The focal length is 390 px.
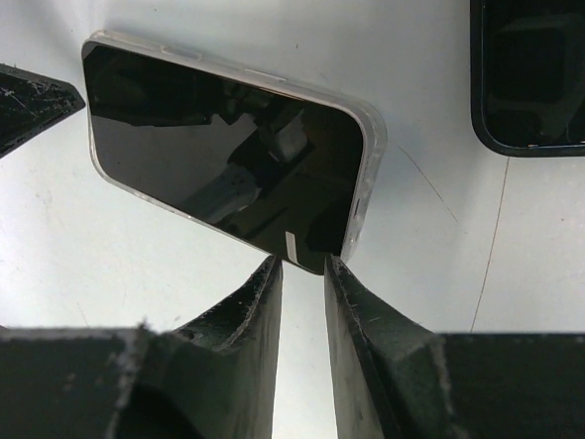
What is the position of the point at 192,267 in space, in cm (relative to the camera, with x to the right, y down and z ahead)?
(-5.7, 2.6, 22.1)

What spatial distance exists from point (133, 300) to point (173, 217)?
8.2cm

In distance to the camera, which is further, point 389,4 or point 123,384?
point 389,4

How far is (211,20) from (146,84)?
4.3 cm

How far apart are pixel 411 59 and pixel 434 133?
0.087 feet

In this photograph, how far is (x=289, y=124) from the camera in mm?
152

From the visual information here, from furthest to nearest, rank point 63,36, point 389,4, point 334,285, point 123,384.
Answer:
point 63,36, point 389,4, point 334,285, point 123,384

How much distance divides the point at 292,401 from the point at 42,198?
0.22 metres

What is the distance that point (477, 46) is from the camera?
114mm

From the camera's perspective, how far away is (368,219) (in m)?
0.16

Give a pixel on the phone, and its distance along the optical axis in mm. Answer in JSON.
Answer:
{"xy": [227, 154], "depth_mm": 172}

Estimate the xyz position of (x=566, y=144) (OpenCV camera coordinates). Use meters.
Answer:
(0.080, -0.022, 0.110)

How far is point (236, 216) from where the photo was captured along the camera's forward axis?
0.18 m

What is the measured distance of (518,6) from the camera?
0.347 feet

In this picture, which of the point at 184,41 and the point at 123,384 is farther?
the point at 184,41

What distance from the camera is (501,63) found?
11.2 cm

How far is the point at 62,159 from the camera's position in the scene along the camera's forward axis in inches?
9.71

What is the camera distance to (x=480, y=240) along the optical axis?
0.14m
